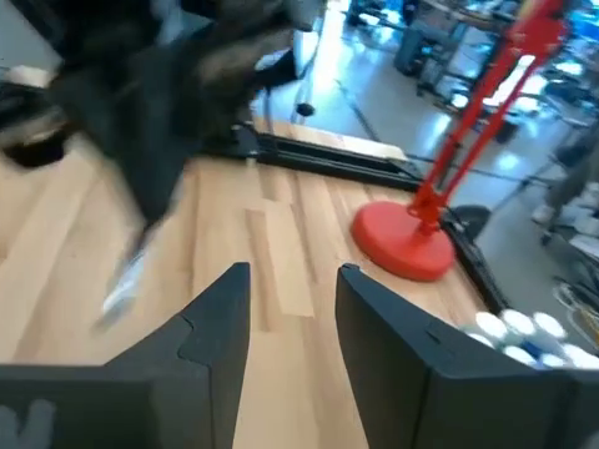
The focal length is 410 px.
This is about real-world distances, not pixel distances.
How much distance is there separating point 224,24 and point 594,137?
3.331m

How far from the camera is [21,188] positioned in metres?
0.441

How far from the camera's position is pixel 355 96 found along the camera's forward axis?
3.962 meters

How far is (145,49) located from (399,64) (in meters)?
5.532

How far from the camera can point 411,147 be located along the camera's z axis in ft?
11.028

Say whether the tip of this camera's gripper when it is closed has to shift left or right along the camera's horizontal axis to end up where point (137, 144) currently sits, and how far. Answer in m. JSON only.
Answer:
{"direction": "left", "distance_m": 0.076}

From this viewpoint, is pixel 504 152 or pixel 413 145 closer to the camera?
pixel 413 145

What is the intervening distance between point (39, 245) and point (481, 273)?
55.4cm

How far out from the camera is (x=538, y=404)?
0.043 m

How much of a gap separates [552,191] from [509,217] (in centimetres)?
40.9

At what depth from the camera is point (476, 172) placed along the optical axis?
11.032ft

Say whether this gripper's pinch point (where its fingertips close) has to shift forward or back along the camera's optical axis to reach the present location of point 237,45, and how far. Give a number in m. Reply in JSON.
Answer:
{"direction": "forward", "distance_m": 0.096}

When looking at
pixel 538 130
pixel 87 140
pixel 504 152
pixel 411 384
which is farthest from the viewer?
pixel 538 130

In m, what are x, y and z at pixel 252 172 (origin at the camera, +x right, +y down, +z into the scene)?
(-0.075, -0.081, 0.631)

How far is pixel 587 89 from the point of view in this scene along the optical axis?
4913 millimetres

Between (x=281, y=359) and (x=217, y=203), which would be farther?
(x=217, y=203)

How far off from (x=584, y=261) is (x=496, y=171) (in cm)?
114.3

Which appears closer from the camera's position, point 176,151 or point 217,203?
point 176,151

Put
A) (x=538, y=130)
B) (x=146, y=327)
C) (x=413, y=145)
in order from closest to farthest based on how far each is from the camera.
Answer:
1. (x=146, y=327)
2. (x=413, y=145)
3. (x=538, y=130)

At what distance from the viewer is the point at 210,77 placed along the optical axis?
20.8 cm

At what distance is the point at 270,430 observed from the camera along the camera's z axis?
328mm

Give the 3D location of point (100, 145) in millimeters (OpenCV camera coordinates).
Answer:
(-95, -38, 185)

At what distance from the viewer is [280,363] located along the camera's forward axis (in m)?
0.380

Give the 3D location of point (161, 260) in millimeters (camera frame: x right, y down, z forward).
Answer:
(-151, 39, 429)

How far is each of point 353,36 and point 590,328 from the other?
4.692 meters

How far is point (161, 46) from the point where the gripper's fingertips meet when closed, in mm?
154

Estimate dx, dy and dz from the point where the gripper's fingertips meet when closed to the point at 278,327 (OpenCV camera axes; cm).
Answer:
(-2.2, 8.6, 30.4)
